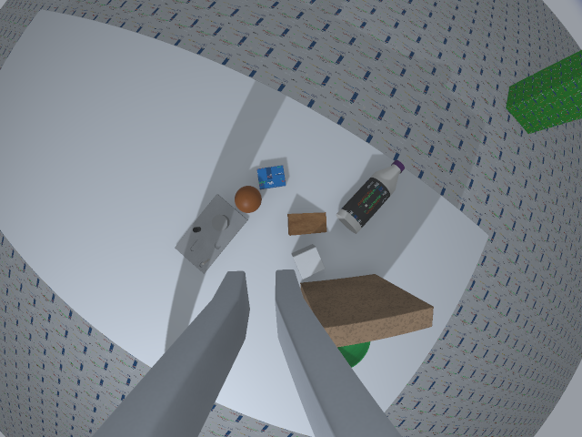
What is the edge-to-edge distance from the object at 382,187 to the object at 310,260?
8.0 centimeters
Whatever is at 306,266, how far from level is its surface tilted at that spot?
0°
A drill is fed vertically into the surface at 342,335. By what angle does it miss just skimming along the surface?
90°
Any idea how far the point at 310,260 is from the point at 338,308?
14.5 centimeters
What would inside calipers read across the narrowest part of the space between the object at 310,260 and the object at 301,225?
2.4 centimeters
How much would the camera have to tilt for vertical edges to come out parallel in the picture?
86°
